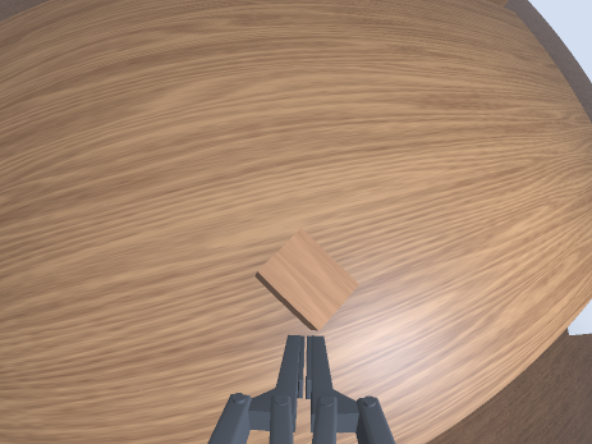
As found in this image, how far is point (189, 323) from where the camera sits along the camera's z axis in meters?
0.213

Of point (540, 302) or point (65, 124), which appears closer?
point (65, 124)

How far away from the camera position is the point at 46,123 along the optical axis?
9.18 inches

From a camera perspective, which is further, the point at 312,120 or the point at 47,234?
the point at 312,120

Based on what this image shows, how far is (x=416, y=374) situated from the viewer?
23.2cm

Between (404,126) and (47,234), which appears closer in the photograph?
(47,234)

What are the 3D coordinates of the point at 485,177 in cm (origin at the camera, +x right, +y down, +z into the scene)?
(22.5, -5.3, 31.8)

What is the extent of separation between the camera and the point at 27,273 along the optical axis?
0.192 meters

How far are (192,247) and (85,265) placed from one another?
3.68 inches

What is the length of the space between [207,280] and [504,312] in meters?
0.297

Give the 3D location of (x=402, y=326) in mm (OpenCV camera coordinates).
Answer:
(91, 90, 243)

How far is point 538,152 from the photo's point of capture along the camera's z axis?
1.201 feet

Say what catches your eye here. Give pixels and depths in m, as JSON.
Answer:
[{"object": "block", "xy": [307, 280], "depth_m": 0.213}]

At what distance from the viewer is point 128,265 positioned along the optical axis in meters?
0.216

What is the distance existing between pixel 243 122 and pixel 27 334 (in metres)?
0.273

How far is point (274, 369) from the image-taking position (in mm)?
214

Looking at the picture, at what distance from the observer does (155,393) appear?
0.190 metres

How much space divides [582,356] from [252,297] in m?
1.978
